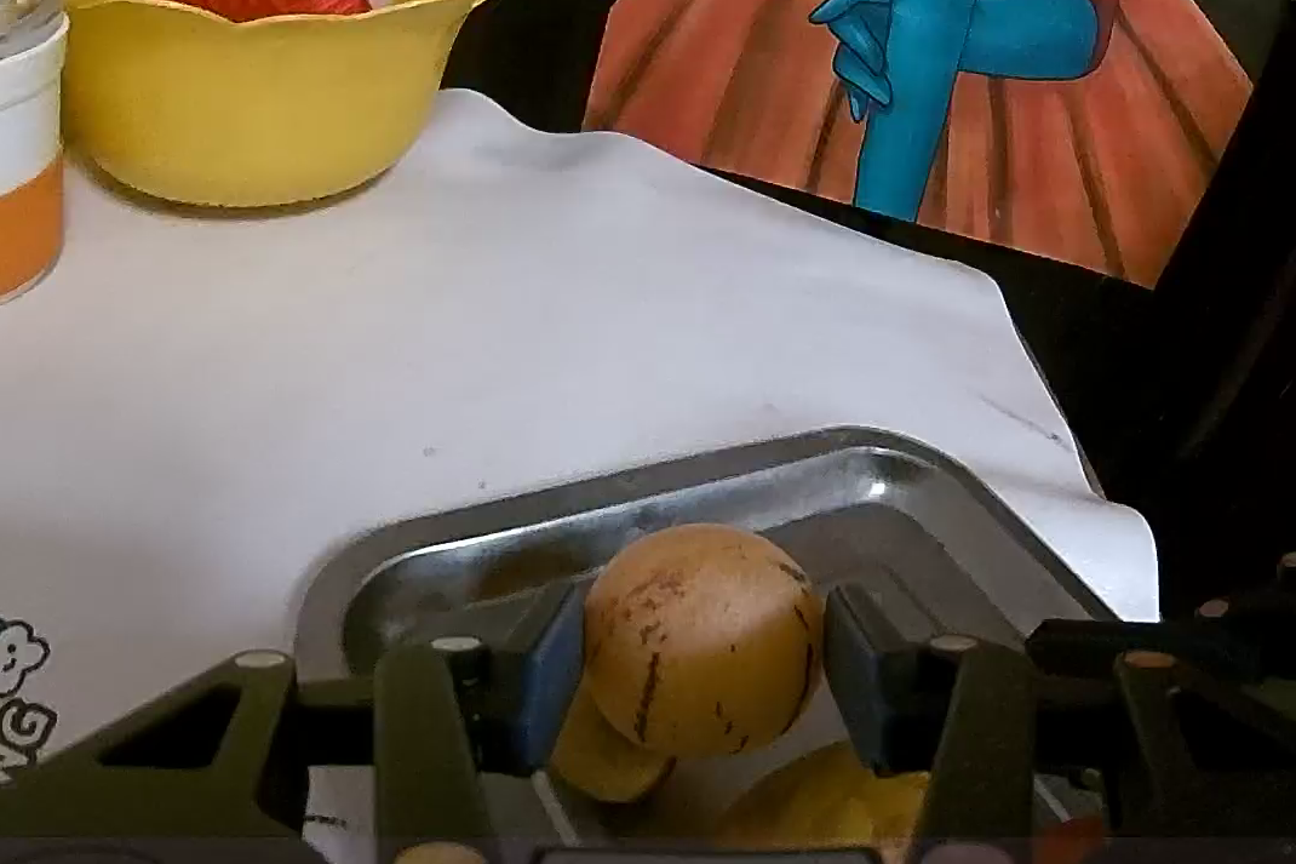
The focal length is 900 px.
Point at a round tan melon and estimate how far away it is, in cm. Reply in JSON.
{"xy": [697, 628], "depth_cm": 14.8}
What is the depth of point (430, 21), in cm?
30.2
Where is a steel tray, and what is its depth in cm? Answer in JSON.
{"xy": [818, 452], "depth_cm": 27.3}
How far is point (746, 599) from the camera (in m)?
0.152
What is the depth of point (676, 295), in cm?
37.7
